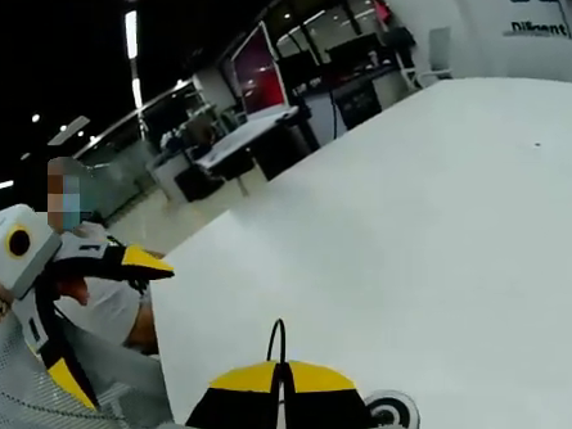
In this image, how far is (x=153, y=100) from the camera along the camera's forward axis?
431.7cm

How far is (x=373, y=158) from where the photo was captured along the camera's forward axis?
0.49 meters

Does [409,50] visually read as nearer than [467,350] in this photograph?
No

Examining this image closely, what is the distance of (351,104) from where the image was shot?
1997mm

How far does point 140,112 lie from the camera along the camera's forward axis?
4350mm

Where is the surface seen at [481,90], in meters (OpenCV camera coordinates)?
(0.589, -0.383, 0.603)

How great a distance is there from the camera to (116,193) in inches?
180.62

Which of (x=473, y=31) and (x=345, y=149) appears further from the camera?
(x=473, y=31)

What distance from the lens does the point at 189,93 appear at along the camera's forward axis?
4.57 m

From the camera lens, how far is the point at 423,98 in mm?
728

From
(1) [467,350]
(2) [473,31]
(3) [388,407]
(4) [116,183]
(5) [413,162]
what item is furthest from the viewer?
(4) [116,183]

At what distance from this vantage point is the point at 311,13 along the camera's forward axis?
304.5cm

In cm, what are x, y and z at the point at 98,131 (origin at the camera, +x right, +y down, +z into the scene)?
(-363.1, -166.4, 420.6)

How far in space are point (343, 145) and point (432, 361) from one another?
538 mm

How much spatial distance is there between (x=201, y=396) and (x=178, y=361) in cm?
6.7

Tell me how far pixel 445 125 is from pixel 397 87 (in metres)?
1.90

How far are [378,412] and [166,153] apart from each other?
13.080ft

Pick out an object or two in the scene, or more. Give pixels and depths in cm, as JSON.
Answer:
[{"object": "wheel", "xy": [391, 410], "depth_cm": 12.1}]
